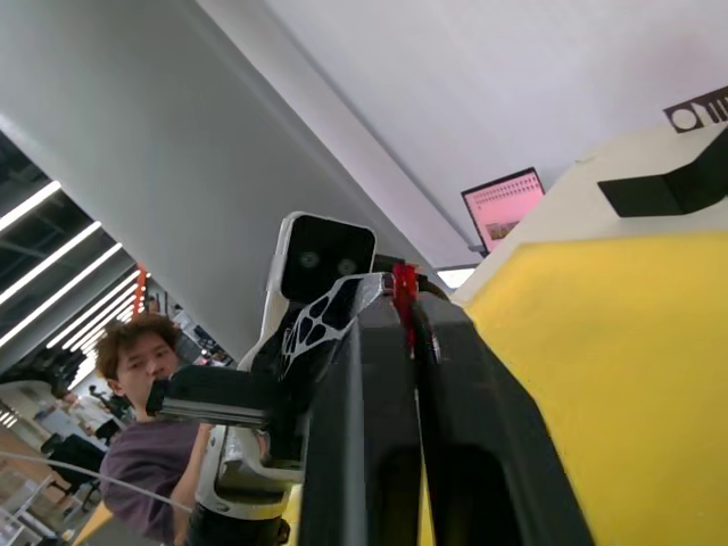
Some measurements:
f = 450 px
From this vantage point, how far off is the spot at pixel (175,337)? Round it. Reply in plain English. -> 39 inches, roughly.
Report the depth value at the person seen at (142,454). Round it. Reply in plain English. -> 36 inches or so.
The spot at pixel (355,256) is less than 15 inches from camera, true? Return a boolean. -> true
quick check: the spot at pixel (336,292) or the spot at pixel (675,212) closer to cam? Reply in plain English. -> Going with the spot at pixel (336,292).
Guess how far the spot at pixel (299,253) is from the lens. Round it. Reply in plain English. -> Approximately 8 inches.
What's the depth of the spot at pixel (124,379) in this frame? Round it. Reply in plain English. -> About 37 inches from the camera.
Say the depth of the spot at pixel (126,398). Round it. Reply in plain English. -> Around 42 inches.
